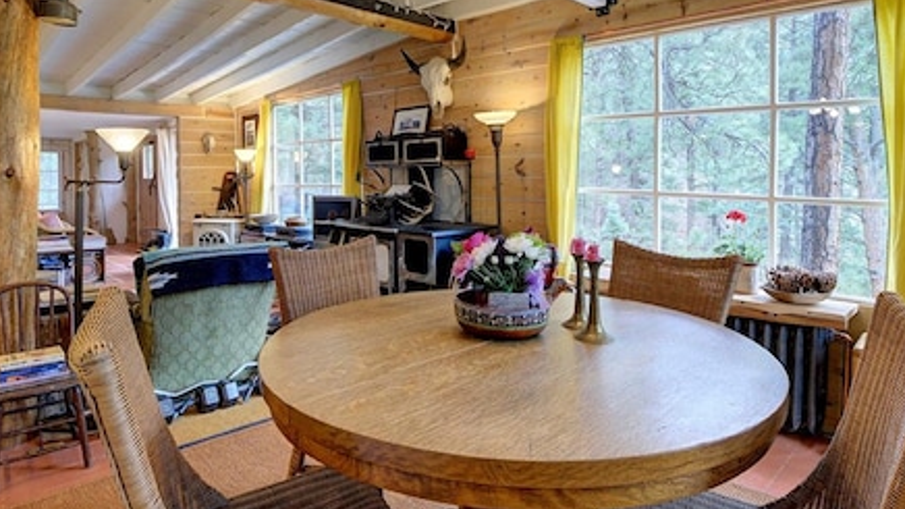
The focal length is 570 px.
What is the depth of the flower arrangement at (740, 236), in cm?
318.9
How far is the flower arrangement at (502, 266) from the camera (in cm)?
164.1
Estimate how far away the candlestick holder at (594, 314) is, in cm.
160.2
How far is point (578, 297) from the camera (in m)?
1.708
